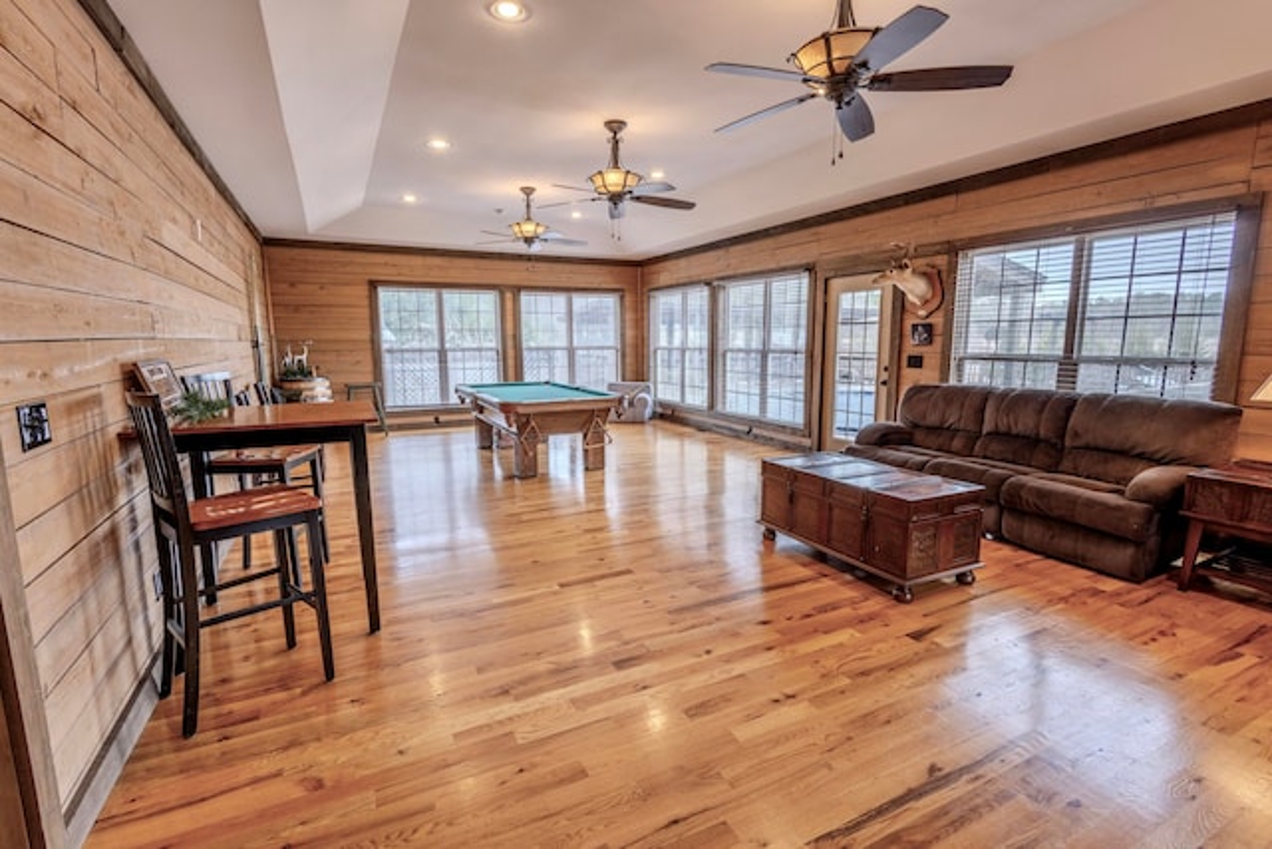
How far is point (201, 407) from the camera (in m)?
2.45
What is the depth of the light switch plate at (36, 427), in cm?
155.7
